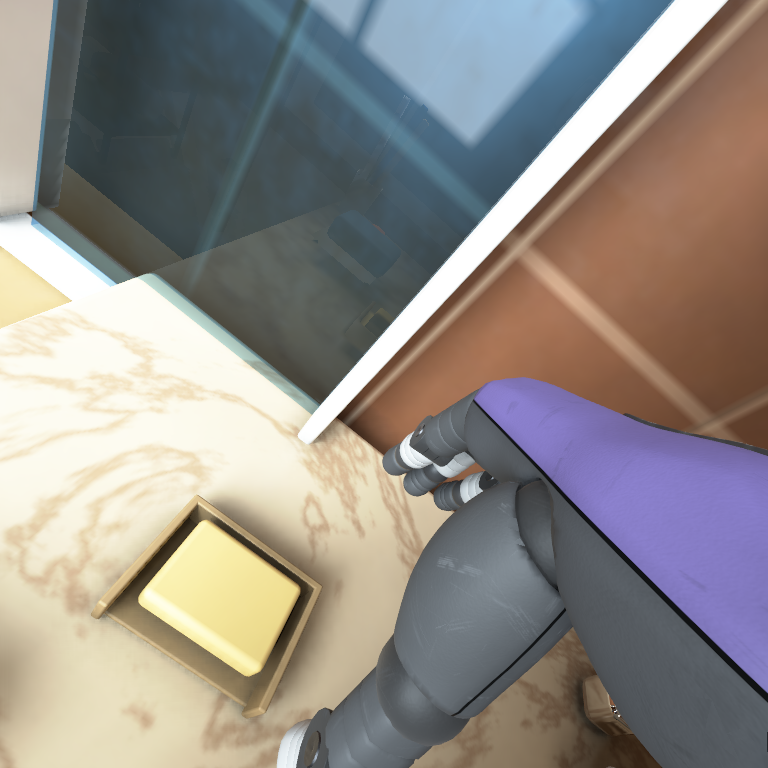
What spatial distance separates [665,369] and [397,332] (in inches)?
11.98

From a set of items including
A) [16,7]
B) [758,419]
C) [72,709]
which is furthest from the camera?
[758,419]

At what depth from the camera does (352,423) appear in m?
0.62

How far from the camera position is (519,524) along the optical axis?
0.08 metres

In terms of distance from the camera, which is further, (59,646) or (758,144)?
(758,144)

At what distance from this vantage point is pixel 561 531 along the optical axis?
67 millimetres

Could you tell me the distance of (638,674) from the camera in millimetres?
52

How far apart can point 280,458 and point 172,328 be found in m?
0.20

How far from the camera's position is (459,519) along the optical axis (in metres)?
0.09

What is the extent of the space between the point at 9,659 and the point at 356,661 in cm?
25.8

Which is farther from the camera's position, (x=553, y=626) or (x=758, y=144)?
(x=758, y=144)

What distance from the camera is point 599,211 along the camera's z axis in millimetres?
391

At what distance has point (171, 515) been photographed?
36.2cm

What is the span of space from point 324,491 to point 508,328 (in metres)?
0.29

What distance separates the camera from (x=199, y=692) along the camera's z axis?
0.989ft

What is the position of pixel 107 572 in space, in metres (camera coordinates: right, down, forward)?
(-0.211, 0.144, 0.312)

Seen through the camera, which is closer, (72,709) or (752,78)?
(72,709)

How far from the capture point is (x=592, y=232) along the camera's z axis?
15.81 inches

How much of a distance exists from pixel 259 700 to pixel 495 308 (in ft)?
1.38

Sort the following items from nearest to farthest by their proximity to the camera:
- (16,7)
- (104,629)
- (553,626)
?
(553,626) → (104,629) → (16,7)

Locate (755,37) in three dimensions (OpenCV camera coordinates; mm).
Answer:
(279, -260, 306)

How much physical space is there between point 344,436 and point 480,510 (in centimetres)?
47.2

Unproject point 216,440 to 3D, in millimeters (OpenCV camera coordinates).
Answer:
(-177, 60, 432)
